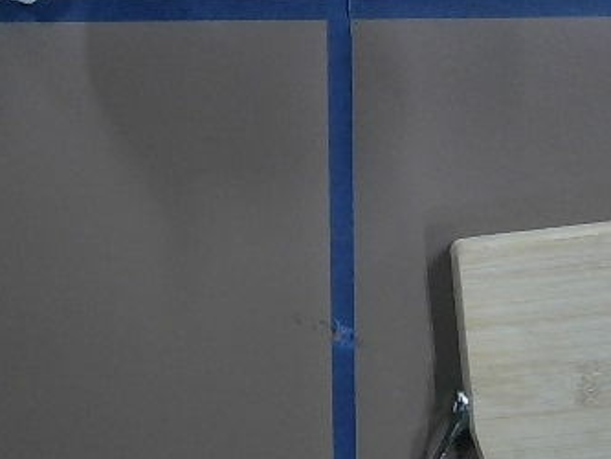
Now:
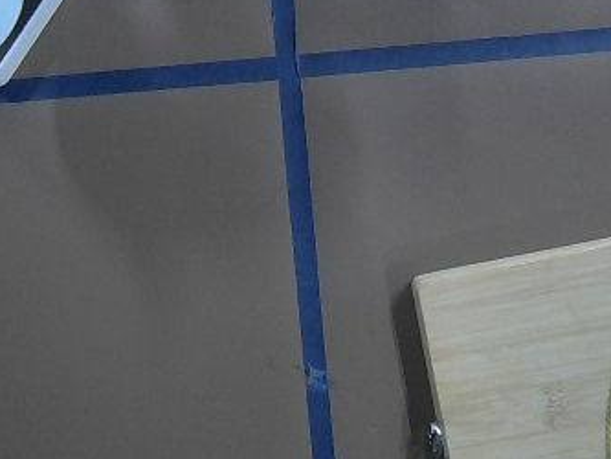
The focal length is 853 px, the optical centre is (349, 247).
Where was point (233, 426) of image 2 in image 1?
[254, 379]
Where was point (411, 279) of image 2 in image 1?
[451, 243]
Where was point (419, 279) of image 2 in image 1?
[459, 244]
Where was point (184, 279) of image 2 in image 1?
[213, 225]
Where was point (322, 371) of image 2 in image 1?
[349, 329]
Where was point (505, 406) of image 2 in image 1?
[537, 381]
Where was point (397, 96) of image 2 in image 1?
[453, 47]
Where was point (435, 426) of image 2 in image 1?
[463, 396]
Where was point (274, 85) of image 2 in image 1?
[322, 25]
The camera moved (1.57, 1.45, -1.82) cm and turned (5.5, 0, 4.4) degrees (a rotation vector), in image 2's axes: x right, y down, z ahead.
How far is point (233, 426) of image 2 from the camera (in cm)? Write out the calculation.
In image 1: (254, 379)
Lens distortion: small
Without the rotation = (254, 379) rotated by (-5.5, 0, -4.4) degrees = (266, 471)
Parallax in y = 471 - 426 = 45 px
Pixels from centre = 471 - 247 = 224 px
Depth = (focal length × move down - pixels from centre × move ahead) / parallax = (853 × 1.45 - 224 × (-1.82)) / 45 = (1236.85 - (-407.68)) / 45 = 1644.53 / 45 = 36.5 cm
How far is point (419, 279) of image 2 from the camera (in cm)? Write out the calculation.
In image 1: (459, 244)
Lens distortion: small
Without the rotation = (459, 244) rotated by (-5.5, 0, -4.4) degrees = (462, 318)
Parallax in x = 462 - 419 = 43 px
Pixels from centre = 462 - 349 = 113 px
Depth = (focal length × move right - pixels from centre × move ahead) / parallax = (853 × 1.57 - 113 × (-1.82)) / 43 = (1339.21 - (-205.66)) / 43 = 1544.87 / 43 = 35.9 cm
